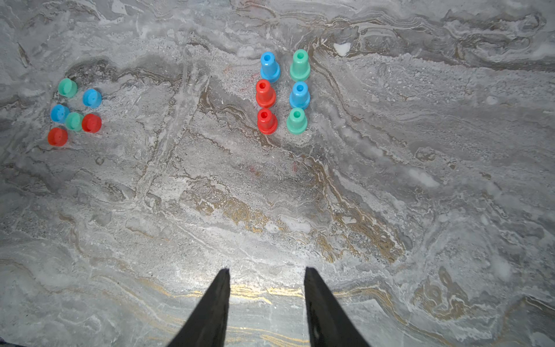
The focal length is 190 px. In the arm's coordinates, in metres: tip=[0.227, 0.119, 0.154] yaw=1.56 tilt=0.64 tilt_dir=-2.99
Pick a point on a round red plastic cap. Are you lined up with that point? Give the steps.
Round red plastic cap: at (91, 123)
Going straight down, the gripper lands at: (284, 234)
Offset right in the picture ≈ -0.281 m
Offset up in the picture ≈ 0.141 m
Picture right, in the arm's axes = (cos(yaw), sin(yaw)) = (cos(1.56), sin(1.56)) = (0.011, 1.000)
Picture up, in the arm's axes = (-sin(yaw), cos(yaw)) = (-1.000, 0.011)
Move = offset right × picture right + offset up × picture up = -0.281 × (0.011, 1.000) + 0.141 × (-1.000, 0.011) = (-0.144, -0.279) m
New position = tip + move = (0.227, 0.119) + (-0.144, -0.279) = (0.083, -0.160) m
Length of the move = √((-0.144)² + (-0.279)²) = 0.314 m
Lined up (within 0.02 m)? 0.314 ≥ 0.02, so no
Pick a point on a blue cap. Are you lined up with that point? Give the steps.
Blue cap: at (270, 71)
Going straight down, the gripper lands at: (284, 234)
Offset right in the picture ≈ -0.014 m
Offset up in the picture ≈ 0.186 m
Picture right, in the arm's axes = (cos(yaw), sin(yaw)) = (cos(1.56), sin(1.56)) = (0.011, 1.000)
Picture up, in the arm's axes = (-sin(yaw), cos(yaw)) = (-1.000, 0.011)
Move = offset right × picture right + offset up × picture up = -0.014 × (0.011, 1.000) + 0.186 × (-1.000, 0.011) = (-0.186, -0.012) m
New position = tip + move = (0.227, 0.119) + (-0.186, -0.012) = (0.041, 0.107) m
Length of the move = √((-0.186)² + (-0.012)²) = 0.186 m
Lined up (within 0.02 m)? 0.186 ≥ 0.02, so no
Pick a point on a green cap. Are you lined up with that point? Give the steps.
Green cap: at (297, 122)
Going straight down, the gripper lands at: (284, 234)
Offset right in the picture ≈ 0.018 m
Offset up in the picture ≈ 0.119 m
Picture right, in the arm's axes = (cos(yaw), sin(yaw)) = (cos(1.56), sin(1.56)) = (0.011, 1.000)
Picture up, in the arm's axes = (-sin(yaw), cos(yaw)) = (-1.000, 0.011)
Move = offset right × picture right + offset up × picture up = 0.018 × (0.011, 1.000) + 0.119 × (-1.000, 0.011) = (-0.119, 0.019) m
New position = tip + move = (0.227, 0.119) + (-0.119, 0.019) = (0.108, 0.138) m
Length of the move = √((-0.119)² + 0.019²) = 0.121 m
Lined up (within 0.02 m)? 0.121 ≥ 0.02, so no
